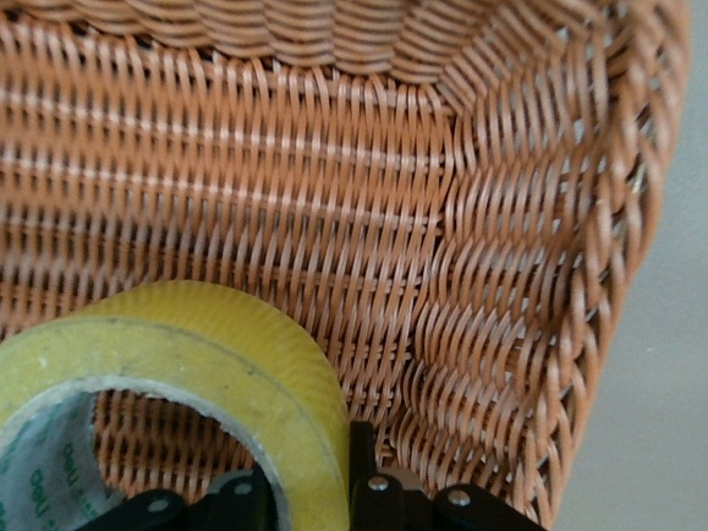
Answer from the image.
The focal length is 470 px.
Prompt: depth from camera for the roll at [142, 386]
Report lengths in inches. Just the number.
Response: 4.1

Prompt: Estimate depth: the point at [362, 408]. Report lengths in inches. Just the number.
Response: 7.3

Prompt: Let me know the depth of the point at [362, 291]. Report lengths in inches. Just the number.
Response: 6.9

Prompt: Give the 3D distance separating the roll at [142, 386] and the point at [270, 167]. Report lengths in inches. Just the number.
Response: 3.5

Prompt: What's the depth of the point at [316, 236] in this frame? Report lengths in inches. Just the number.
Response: 6.8

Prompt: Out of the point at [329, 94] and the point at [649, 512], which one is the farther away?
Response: point at [649, 512]

